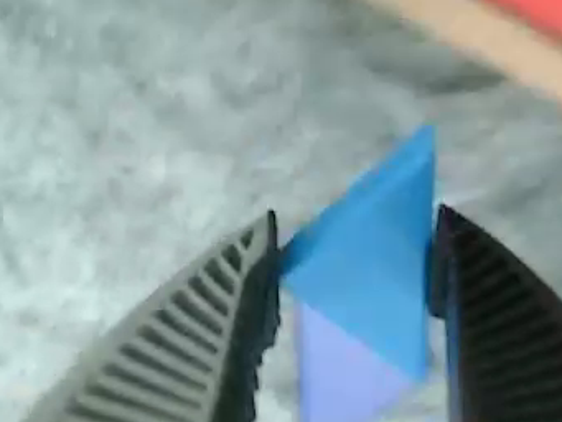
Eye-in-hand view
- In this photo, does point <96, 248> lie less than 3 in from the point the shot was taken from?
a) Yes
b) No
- b)
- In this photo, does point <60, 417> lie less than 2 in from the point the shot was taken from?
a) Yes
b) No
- b)
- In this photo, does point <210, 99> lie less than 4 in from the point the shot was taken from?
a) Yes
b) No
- b)
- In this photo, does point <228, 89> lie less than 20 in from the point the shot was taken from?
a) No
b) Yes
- b)
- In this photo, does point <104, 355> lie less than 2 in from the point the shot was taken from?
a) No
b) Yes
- a)
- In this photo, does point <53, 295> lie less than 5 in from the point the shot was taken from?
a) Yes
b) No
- b)
